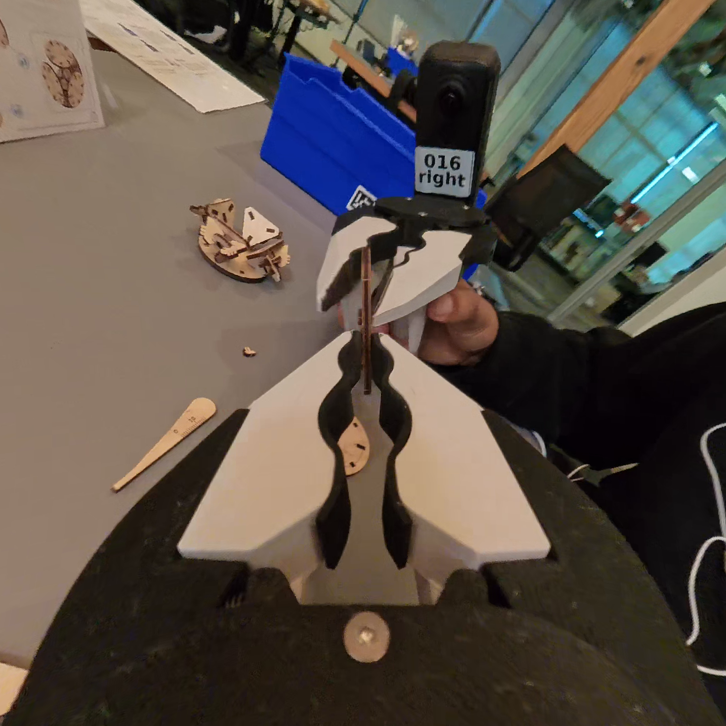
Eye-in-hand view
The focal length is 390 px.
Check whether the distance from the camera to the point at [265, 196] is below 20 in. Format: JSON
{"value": true}
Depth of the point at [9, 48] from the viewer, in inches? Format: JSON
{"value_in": 9.2}
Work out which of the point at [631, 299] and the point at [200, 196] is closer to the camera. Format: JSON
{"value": "point at [200, 196]"}
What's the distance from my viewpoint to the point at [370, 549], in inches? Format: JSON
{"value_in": 7.6}
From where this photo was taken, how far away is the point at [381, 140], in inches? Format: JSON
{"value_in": 16.2}
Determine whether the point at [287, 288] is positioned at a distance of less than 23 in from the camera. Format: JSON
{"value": true}
